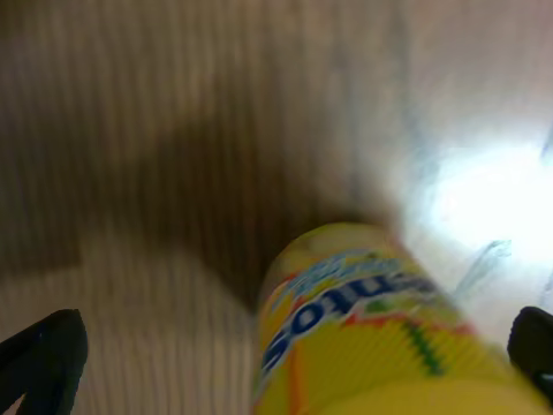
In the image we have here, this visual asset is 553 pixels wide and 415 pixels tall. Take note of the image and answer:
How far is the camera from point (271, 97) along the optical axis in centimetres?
11.1

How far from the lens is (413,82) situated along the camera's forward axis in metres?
0.109

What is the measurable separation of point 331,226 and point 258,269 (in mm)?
29

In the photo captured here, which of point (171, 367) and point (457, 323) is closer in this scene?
point (457, 323)

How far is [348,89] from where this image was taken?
0.110 metres

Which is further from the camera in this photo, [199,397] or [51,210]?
[199,397]

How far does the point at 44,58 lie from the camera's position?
10.9 centimetres

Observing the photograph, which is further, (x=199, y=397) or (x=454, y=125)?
(x=199, y=397)

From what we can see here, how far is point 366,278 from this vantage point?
80 millimetres

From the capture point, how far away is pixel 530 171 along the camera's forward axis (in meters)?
0.116

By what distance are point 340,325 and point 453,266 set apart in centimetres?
7.7

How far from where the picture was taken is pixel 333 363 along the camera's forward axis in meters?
0.060

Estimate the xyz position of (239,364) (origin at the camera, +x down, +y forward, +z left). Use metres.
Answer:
(0.058, 0.139, 0.013)

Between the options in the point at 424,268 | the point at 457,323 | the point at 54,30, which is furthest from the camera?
the point at 424,268

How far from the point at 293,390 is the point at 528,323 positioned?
61 millimetres

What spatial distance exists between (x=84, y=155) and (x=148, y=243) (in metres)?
0.033

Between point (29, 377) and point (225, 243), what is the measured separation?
0.061 meters

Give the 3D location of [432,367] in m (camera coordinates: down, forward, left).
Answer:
(0.024, 0.054, -0.024)

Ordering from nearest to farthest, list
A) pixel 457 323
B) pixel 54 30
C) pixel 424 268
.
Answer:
pixel 457 323 → pixel 54 30 → pixel 424 268

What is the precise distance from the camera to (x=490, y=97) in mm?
110

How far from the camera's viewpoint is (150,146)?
0.379ft

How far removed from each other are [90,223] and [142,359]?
53mm

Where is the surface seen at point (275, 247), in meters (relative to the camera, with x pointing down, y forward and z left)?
(0.013, 0.125, 0.000)
